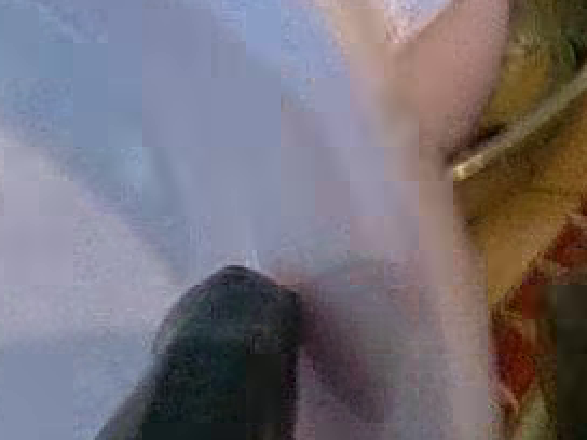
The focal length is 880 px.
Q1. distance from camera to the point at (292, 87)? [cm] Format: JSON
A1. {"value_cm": 8.1}

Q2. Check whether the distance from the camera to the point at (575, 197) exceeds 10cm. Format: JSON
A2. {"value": true}

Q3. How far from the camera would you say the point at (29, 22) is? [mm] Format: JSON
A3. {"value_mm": 108}

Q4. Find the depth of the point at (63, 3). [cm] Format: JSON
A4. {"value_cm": 10.3}

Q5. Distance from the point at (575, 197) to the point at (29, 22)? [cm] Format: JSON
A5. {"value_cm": 17.8}

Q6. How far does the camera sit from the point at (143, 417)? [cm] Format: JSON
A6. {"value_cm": 7.0}

